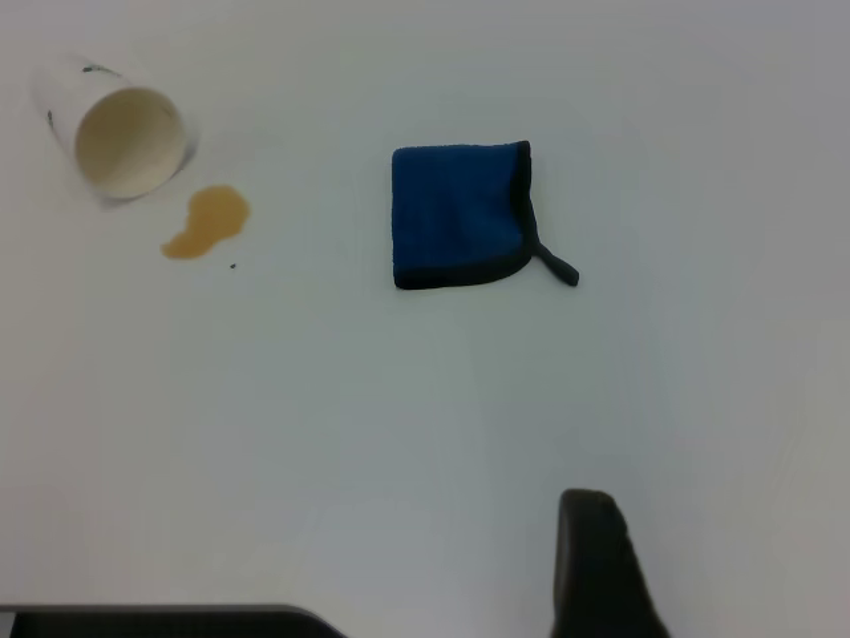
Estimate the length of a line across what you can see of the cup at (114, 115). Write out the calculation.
Physical size: about 7.8 cm
Edges: (64, 149), (153, 90)
Apparent size = sqrt((153 - 64)^2 + (149 - 90)^2) = 107 px
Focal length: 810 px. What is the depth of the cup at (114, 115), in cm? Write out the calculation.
Depth = focal length * physical size / apparent size = 810 * 7.8 / 107 = 59.0 cm
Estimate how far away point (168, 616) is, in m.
0.47
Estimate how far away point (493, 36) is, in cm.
70.8
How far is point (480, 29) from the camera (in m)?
0.71
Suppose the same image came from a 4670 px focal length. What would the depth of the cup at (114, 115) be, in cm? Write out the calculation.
Depth = focal length * physical size / apparent size = 4670 * 7.8 / 107 = 340.4 cm
